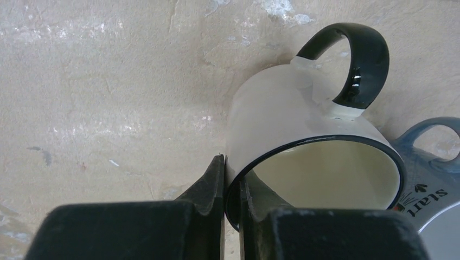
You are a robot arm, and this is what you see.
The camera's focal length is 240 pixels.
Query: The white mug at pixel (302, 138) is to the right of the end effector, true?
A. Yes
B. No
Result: A
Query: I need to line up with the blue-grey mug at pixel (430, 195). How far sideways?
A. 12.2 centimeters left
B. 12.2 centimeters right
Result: B
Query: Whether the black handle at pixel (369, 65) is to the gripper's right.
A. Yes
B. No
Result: A
